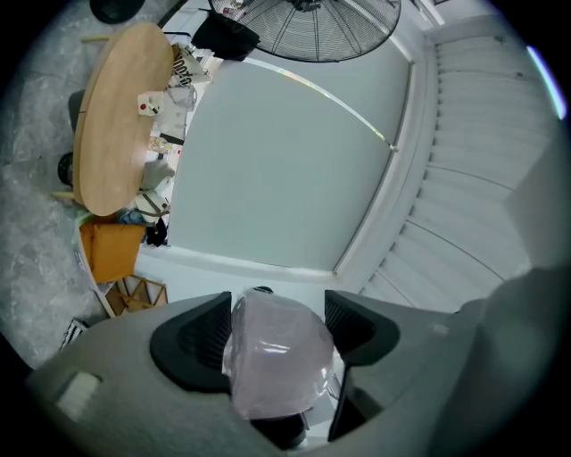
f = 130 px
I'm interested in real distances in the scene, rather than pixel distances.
The distance of the point at column 212, row 126 from the point at column 292, row 172 is about 0.76 metres.
The point at column 257, row 180 lies at roughly 1.08 metres from the camera.
The distance from the camera to the point at column 357, row 195 is 1.43 metres.
How much farther the point at column 326, row 276 is than the point at column 212, row 126 from the camera: 0.84 metres.
Comparing the point at column 292, row 172 with the point at column 282, row 245, the nearer to the camera is the point at column 292, row 172.
